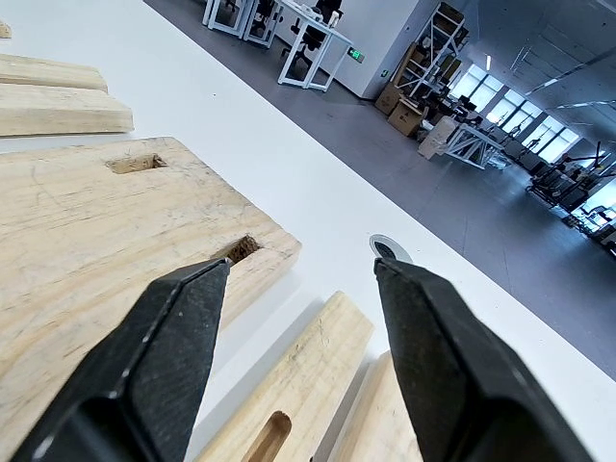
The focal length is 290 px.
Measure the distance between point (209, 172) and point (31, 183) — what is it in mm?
102

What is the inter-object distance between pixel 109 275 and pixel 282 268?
0.095m

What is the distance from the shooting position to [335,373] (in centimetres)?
15.6

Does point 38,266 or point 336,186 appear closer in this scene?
point 38,266

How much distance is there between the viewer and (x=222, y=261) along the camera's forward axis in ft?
0.334

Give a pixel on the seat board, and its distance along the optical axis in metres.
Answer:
[96, 222], 0.144 metres

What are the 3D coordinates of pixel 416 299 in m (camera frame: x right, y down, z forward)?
(0.027, 0.012, 0.071)

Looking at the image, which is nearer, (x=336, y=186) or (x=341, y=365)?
(x=341, y=365)

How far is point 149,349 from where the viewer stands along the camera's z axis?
0.057 m

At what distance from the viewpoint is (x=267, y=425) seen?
0.423 ft

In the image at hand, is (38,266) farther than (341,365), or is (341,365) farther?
(341,365)

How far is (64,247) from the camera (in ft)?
0.420

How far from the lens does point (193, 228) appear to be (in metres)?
0.172

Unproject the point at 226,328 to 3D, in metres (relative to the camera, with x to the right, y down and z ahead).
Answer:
(-0.045, 0.046, 0.168)

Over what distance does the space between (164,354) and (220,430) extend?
0.081 meters

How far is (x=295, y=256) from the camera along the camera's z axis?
0.205 meters

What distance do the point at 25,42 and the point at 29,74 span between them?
12.9cm

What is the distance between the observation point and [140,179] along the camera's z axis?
7.07 inches
